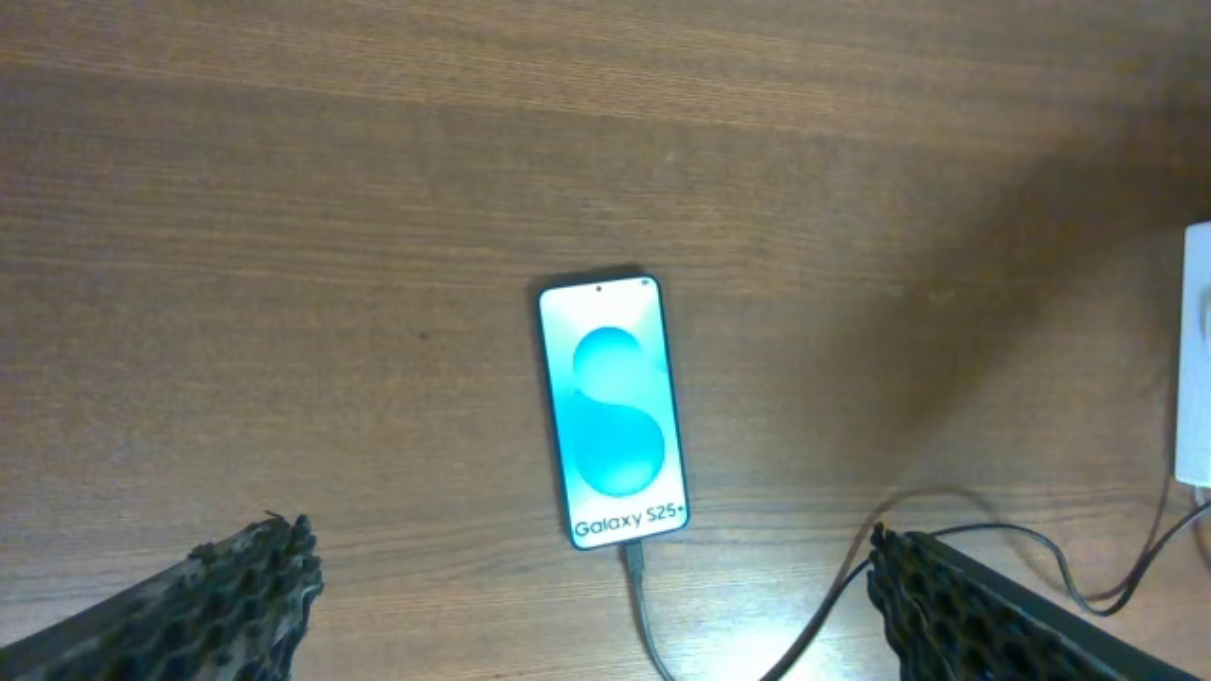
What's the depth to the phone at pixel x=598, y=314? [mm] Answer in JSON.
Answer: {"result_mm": 363}
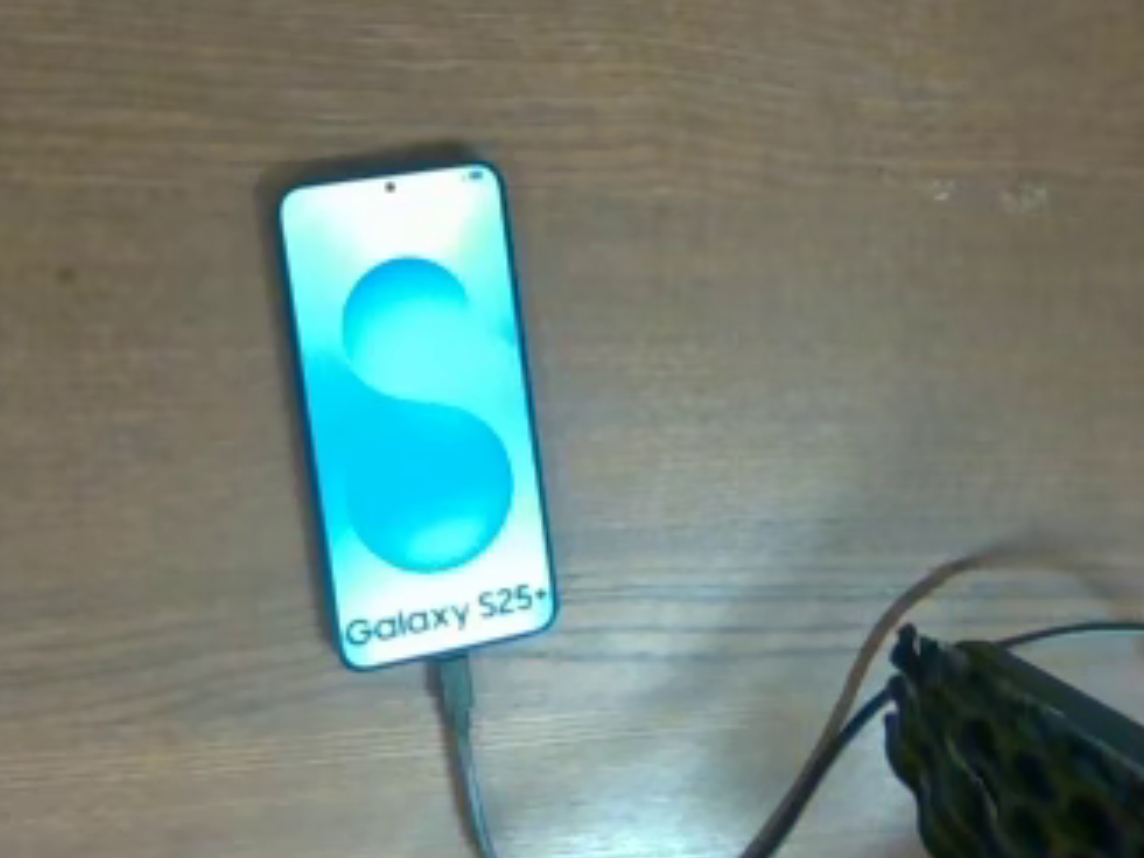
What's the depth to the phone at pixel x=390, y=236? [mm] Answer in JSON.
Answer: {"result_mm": 362}
